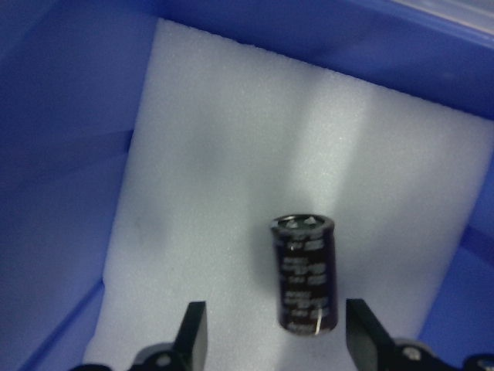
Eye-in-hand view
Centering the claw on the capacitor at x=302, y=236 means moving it 1.3 cm to the right and 3.4 cm up.
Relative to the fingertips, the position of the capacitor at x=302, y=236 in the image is higher.
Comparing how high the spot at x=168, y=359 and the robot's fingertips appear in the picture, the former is lower.
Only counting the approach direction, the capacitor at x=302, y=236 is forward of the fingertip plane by 1.1 cm.
